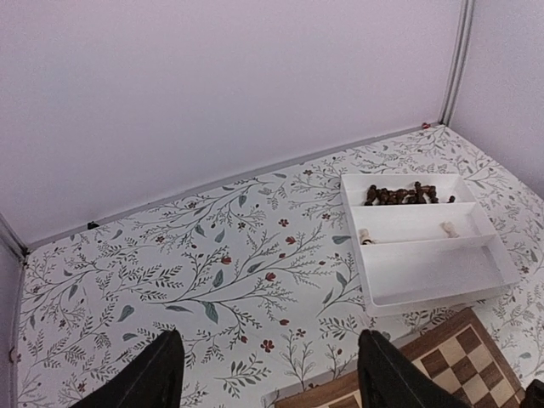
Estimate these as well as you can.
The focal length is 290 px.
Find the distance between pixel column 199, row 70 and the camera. Roughly 44.4 cm from the viewpoint.
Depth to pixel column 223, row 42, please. I'd estimate 42.8 cm.
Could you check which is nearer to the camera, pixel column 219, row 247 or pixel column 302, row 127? Pixel column 219, row 247, I think.
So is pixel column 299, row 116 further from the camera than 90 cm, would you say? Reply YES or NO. NO.
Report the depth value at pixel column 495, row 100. It's 59.1 cm away.
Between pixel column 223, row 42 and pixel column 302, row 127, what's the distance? The distance is about 25.3 cm.
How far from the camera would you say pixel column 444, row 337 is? Roughly 29.1 cm from the viewpoint.
